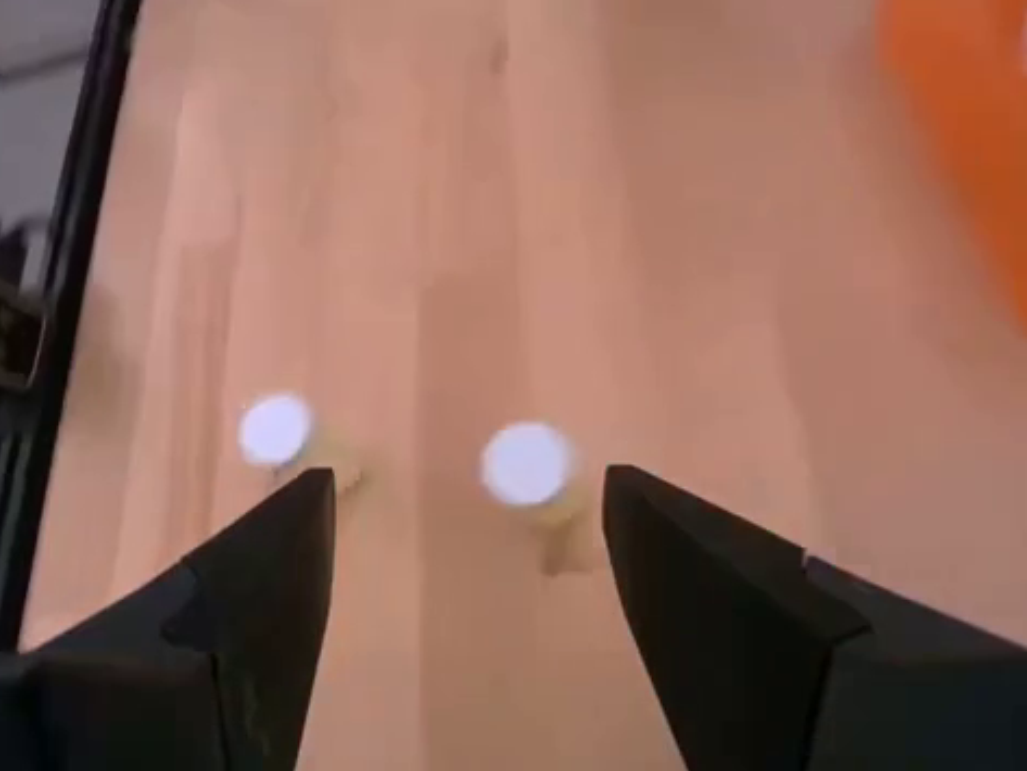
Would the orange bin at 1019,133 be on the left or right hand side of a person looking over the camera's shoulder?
right
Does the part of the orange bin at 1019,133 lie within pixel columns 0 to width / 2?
no
